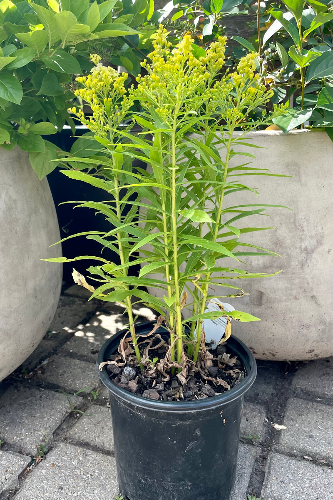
<question>I need to know which of the white plant tag near x=217, y=323 and the goldenrod plant near x=173, y=186 is farther from the camera.</question>
<answer>I think the white plant tag.</answer>
<question>So how far away from us is the yellow flower cluster near x=103, y=98 in this picture?</question>
<answer>0.904 m, roughly.</answer>
<question>Is the distance from the camera to the spot at x=282, y=257 greater than the distance to the plant stem near x=175, y=248? Return a boolean.</question>
<answer>True</answer>
<question>How far do you reckon the pot rim near x=175, y=404 is from the goldenrod plant near x=173, y=186?</question>
<answer>Looks like 0.279 m.</answer>
<question>Tell me whether the pot rim near x=175, y=404 is closer to the camera than the spot at x=223, y=344. Return a boolean.</question>
<answer>True</answer>
<question>which one closer to camera, the spot at x=300, y=378 or the spot at x=267, y=246?</question>
<answer>Closer: the spot at x=267, y=246</answer>
